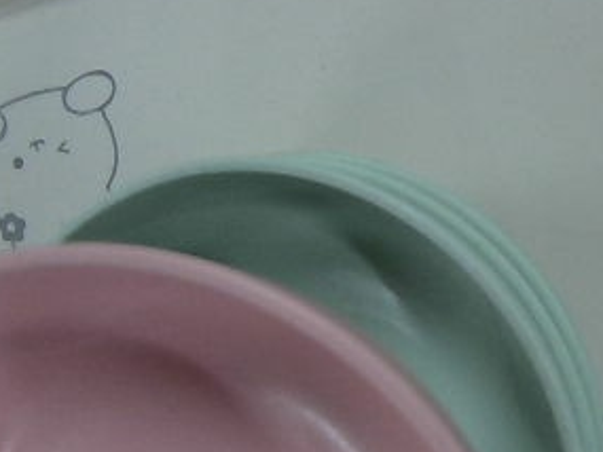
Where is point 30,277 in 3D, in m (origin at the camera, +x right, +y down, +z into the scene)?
(-0.054, 0.010, 0.210)

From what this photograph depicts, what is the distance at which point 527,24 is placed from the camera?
0.251 meters

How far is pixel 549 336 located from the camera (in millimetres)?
250

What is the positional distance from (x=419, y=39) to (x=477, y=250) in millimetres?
60

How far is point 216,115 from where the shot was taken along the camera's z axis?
293 mm

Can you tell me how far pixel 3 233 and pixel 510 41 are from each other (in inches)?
6.85

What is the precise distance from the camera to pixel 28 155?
32.2 cm

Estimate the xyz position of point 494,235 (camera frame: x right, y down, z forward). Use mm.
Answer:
(51, 3, 257)

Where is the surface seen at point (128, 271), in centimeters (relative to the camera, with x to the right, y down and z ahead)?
(-3.4, 0.9, 20.7)

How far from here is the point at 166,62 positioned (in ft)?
0.977

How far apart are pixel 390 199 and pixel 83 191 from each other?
0.346ft

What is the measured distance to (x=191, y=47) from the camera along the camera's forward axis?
294 mm

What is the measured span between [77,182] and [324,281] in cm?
9.2

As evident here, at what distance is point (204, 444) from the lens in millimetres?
219

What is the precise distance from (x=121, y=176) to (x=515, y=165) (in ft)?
0.400

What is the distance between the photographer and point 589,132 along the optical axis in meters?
0.247

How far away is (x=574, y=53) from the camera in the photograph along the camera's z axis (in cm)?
24.7

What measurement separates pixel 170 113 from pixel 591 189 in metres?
0.127
